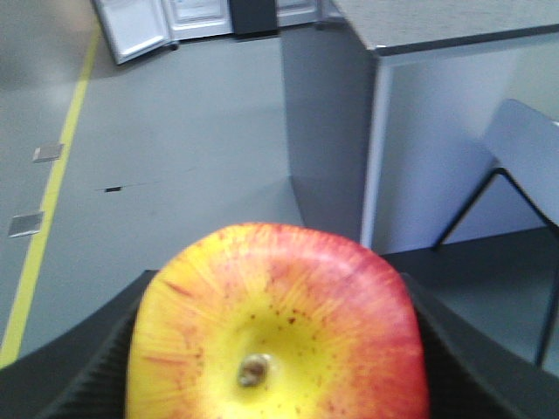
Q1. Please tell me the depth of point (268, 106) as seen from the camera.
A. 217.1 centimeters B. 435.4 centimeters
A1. A

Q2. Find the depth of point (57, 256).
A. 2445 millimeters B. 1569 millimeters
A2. B

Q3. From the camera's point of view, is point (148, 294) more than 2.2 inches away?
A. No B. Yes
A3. B

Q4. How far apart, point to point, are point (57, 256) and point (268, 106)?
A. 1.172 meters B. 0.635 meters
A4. A

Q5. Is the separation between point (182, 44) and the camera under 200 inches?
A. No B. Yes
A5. B

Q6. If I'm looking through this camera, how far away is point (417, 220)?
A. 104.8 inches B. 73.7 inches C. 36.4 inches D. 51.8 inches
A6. D

